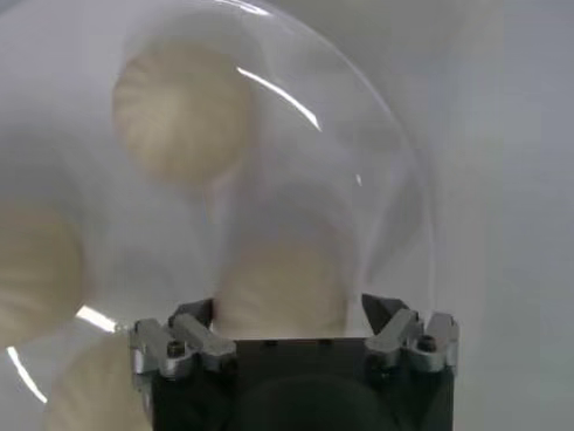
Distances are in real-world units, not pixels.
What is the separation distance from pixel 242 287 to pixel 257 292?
1.0 cm

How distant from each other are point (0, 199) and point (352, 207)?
0.210 m

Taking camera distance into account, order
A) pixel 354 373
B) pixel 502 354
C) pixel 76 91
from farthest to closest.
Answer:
pixel 502 354 → pixel 76 91 → pixel 354 373

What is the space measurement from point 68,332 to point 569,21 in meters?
0.397

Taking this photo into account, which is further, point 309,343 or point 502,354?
point 502,354

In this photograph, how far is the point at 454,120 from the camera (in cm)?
26.5

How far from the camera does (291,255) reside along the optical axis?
0.237 meters

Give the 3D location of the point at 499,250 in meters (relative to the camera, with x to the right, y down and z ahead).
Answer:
(0.146, 0.024, 0.264)

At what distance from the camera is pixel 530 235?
26.7cm

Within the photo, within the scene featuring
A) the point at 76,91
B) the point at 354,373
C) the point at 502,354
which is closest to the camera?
the point at 354,373

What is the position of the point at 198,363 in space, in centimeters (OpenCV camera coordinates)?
(-3.5, 5.8, 15.0)

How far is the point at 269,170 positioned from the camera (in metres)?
0.244

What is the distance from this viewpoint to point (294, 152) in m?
0.245

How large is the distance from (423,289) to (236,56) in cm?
18.3

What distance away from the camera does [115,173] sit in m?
0.232

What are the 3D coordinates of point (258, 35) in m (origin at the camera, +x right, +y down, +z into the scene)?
(-0.017, -0.107, 0.231)

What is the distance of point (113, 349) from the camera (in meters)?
0.221

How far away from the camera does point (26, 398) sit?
22.0 centimetres

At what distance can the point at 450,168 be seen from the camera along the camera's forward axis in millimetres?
263

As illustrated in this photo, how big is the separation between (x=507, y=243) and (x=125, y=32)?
0.915 feet

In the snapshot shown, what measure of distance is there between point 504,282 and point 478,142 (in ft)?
0.320

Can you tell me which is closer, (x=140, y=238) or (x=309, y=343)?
(x=309, y=343)

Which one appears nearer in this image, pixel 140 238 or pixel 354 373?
pixel 354 373
